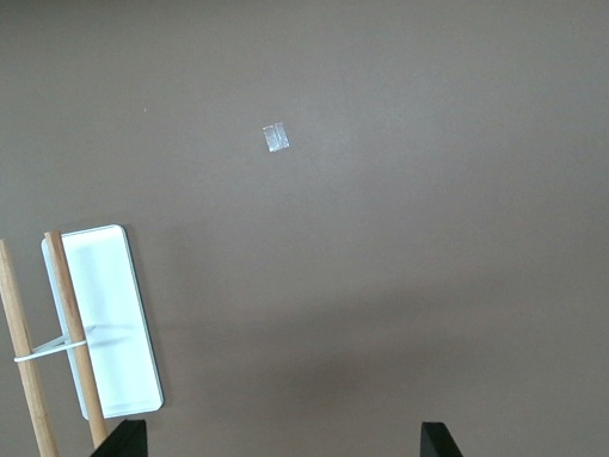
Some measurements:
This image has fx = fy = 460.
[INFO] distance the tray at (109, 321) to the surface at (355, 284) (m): 0.311
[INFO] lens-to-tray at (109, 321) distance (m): 0.578
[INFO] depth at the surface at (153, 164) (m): 0.566
